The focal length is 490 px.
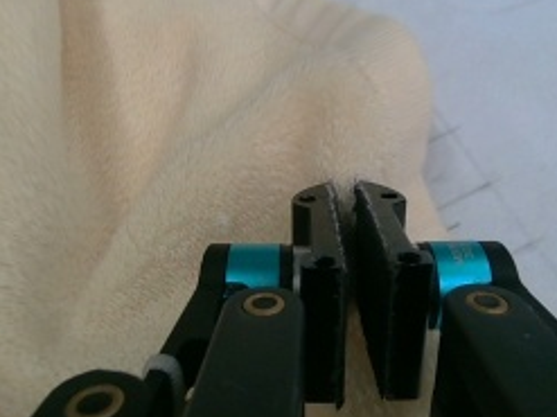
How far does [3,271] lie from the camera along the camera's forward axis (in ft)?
0.349

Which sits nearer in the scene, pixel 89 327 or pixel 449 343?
pixel 449 343

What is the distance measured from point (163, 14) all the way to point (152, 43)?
0.013m

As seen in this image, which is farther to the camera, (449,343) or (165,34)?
(165,34)

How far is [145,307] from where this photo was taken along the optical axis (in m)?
0.107

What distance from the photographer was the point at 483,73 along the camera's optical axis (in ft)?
0.489

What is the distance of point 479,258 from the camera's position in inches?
3.15

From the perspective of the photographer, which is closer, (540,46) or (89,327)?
(89,327)

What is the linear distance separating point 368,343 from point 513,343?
3.4 cm

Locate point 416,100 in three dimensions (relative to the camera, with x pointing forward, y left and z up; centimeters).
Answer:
(12.7, -3.6, 2.8)

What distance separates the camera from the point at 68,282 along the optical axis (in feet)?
0.376

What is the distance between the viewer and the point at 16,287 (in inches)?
4.18

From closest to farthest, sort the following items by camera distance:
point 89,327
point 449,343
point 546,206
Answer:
point 449,343, point 89,327, point 546,206

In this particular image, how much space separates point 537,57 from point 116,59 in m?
0.132

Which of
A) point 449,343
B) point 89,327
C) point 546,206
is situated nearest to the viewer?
point 449,343

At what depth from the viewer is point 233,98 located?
13.8 cm

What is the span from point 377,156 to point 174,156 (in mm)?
52

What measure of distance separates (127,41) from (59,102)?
3.4cm

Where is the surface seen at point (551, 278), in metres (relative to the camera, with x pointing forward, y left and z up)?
(0.122, -0.069, -0.018)

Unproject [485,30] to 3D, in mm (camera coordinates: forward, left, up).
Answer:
(156, -67, 58)

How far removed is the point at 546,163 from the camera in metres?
0.135

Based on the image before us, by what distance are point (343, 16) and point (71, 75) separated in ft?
0.287

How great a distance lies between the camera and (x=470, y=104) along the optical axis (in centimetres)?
14.5
